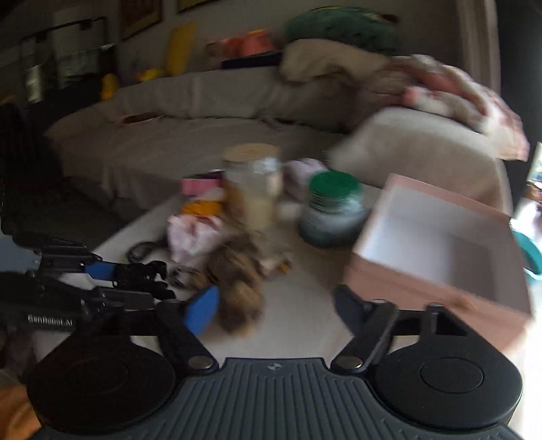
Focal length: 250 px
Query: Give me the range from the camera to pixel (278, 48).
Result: Estimated at 41 inches.
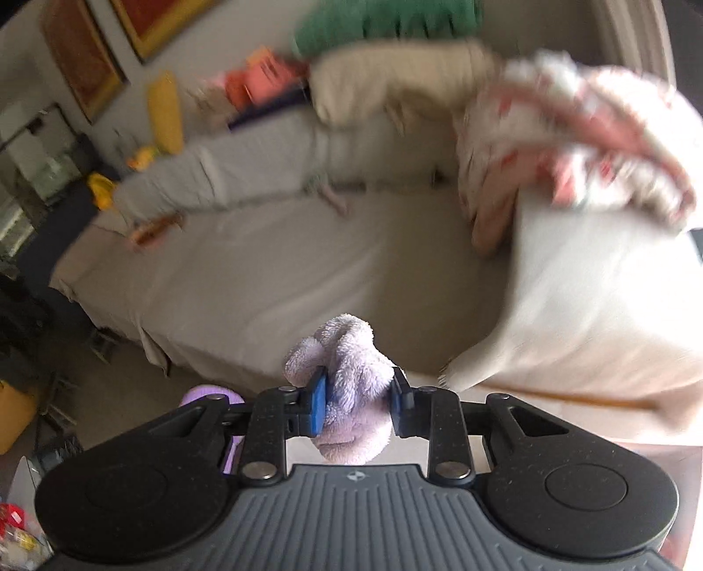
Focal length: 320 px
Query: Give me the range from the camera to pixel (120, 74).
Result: Estimated at 43 inches.
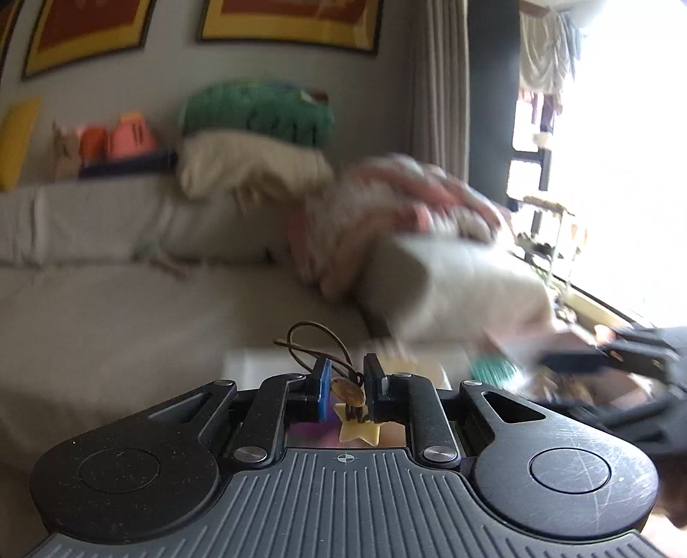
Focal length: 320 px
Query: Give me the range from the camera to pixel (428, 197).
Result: Estimated at 25 inches.
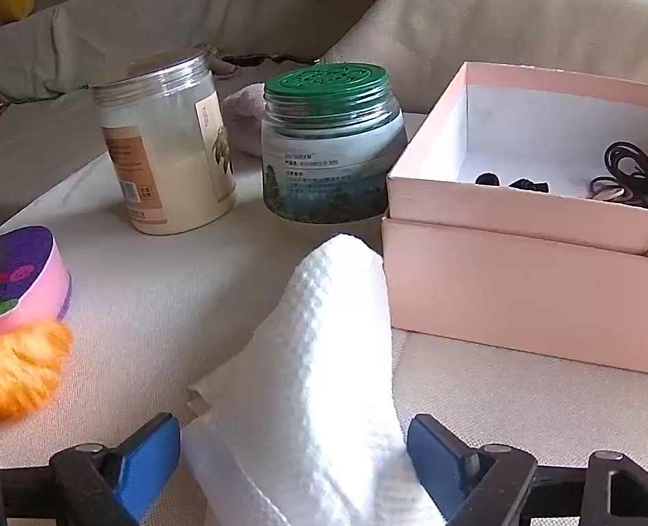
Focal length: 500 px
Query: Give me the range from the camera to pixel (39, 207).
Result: Estimated at 15 inches.
